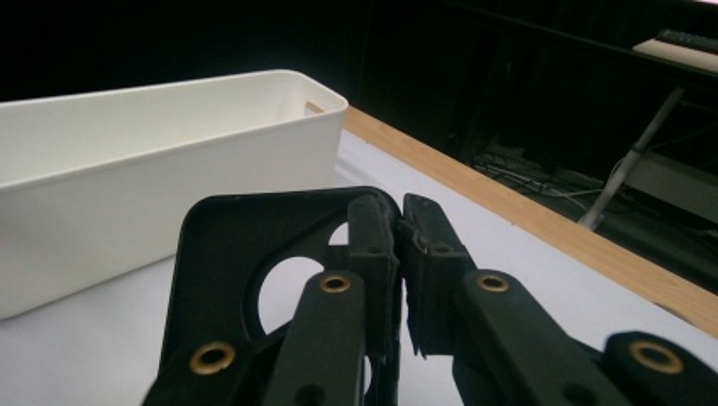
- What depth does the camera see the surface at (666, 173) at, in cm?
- 132 cm
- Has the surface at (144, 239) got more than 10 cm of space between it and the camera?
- Yes
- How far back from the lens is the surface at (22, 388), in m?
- 0.19 m
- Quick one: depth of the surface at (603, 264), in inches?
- 15 in
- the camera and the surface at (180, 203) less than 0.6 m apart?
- Yes
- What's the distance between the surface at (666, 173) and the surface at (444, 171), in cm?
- 132 cm
